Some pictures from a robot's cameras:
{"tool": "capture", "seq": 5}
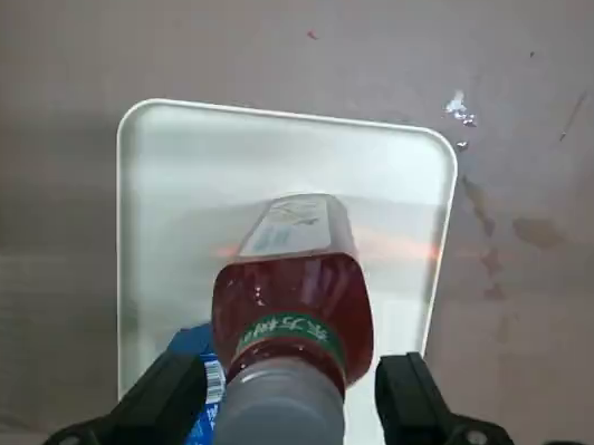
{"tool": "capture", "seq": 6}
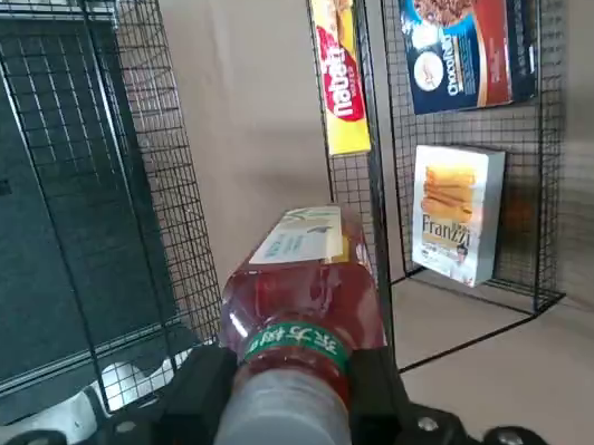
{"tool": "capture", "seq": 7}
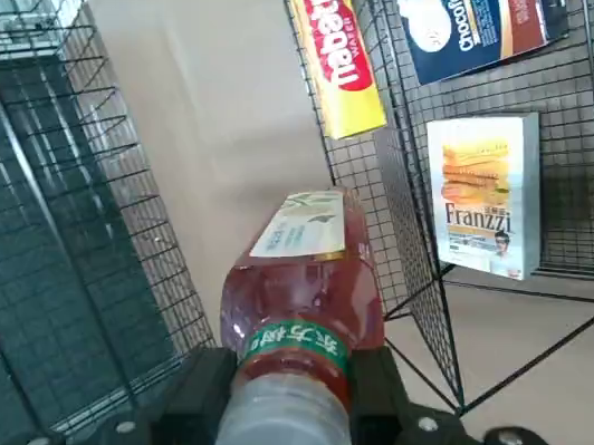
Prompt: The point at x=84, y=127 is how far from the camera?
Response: 1496 millimeters

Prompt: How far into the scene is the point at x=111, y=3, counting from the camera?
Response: 1005 millimeters

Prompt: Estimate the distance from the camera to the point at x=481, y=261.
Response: 435 millimeters

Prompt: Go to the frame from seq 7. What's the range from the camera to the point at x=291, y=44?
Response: 610 millimeters

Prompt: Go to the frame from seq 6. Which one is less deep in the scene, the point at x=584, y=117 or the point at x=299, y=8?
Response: The point at x=584, y=117

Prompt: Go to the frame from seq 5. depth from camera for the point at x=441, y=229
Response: 351 millimeters

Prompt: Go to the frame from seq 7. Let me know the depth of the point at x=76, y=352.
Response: 1525 millimeters

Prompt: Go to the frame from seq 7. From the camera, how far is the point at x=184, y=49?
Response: 835 millimeters

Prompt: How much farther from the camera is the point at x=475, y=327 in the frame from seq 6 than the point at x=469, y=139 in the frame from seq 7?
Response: 170 millimeters

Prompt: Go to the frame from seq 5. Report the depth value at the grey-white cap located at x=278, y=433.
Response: 119 millimeters

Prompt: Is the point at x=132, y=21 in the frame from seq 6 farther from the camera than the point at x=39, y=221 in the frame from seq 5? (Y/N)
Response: Y

